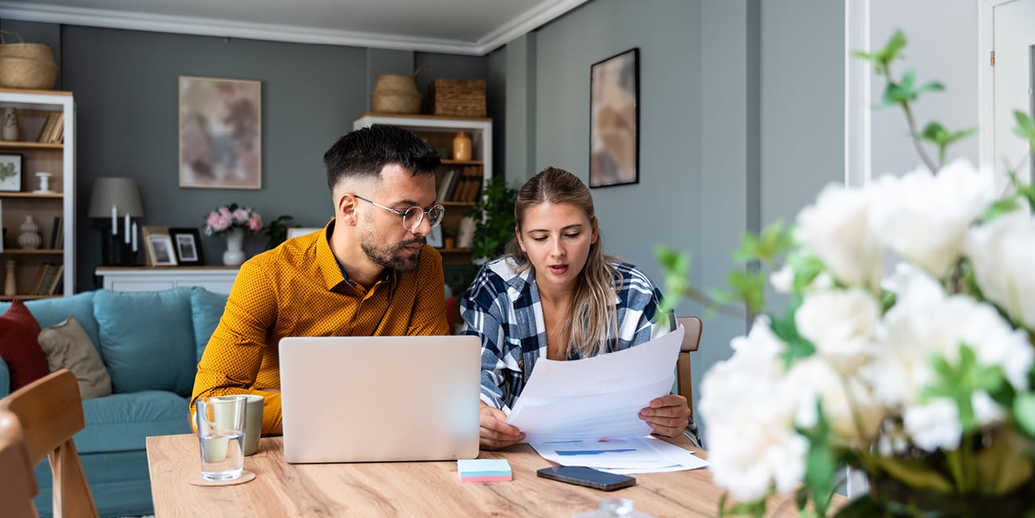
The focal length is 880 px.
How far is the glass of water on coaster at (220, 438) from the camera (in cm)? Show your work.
Opposite edges: (221, 396), (221, 481)
Physical size ≈ 13.3 cm
Size in pixels = 481 - 396 = 85 px
Distance = focal length × physical size / size in pixels = 880 × 13.3 / 85 = 137.7 cm
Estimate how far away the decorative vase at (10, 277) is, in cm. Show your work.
Opposite edges: (10, 258), (10, 297)
Physical size ≈ 24.2 cm
Size in pixels = 297 - 258 = 39 px
Distance = focal length × physical size / size in pixels = 880 × 24.2 / 39 = 546.1 cm
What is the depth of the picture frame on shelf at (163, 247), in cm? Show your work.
Opposite edges: (160, 233), (160, 266)
Physical size ≈ 22.3 cm
Size in pixels = 266 - 233 = 33 px
Distance = focal length × physical size / size in pixels = 880 × 22.3 / 33 = 594.7 cm
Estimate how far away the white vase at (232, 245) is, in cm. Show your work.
Opposite edges: (235, 229), (235, 266)
Physical size ≈ 25.3 cm
Size in pixels = 266 - 229 = 37 px
Distance = focal length × physical size / size in pixels = 880 × 25.3 / 37 = 601.7 cm
